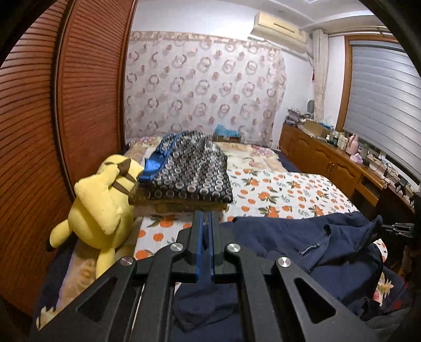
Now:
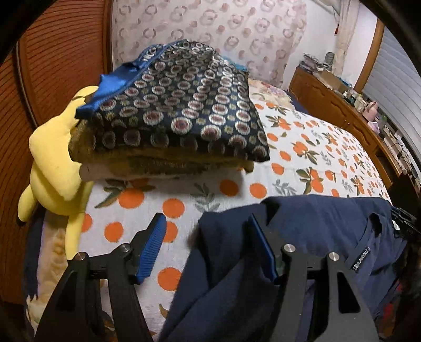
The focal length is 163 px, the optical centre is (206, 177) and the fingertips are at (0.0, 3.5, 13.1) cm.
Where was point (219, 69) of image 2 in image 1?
[208, 155]
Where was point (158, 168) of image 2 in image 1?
[180, 208]
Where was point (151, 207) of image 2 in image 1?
[177, 227]
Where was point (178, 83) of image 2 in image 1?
[187, 166]
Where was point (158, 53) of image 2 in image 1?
[172, 143]
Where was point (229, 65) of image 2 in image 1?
[214, 149]
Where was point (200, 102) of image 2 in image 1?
[199, 177]
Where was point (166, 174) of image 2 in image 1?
[184, 212]
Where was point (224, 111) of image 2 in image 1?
[210, 181]
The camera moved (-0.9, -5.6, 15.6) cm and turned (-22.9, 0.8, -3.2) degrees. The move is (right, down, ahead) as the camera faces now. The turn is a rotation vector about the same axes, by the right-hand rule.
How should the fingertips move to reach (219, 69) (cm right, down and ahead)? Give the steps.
Same point in image 1: (208, 155)
Lens distortion: too large to triangulate
Depth by eye ≈ 18.9 cm
Right of the camera ≈ 1.8 cm
Down from the camera ≈ -15.0 cm
From the fingertips = (right, down, depth) − fingertips = (1.8, -15.0, 18.9) − (0.0, 3.5, 13.1) = (1.8, -18.5, 5.8) cm
Between the fingers? no
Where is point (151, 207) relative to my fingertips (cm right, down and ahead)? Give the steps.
Same point in image 1: (177, 227)
Lens distortion: small
With the camera's turn undone = (177, 227) rotated by (22.9, -0.8, 3.2) degrees = (175, 159)
Parallax in y = 159 − 207 = -48 px
Pixels from centre = 159 − 177 = -18 px
Depth = (focal length × move down − pixels from centre × move ahead) / parallax = (163 × (-5.6) − (-18) × 15.6) / (-48) = (-912.8 − (-280.8)) / (-48) = -632 / (-48) = 13.2 cm
Right of the camera ≈ -4.7 cm
Down from the camera ≈ 2.5 cm
From the fingertips = (right, down, depth) − fingertips = (-4.7, 2.5, 13.2) − (0.0, 3.5, 13.1) = (-4.7, -1.0, 0.1) cm
Between the fingers? maybe
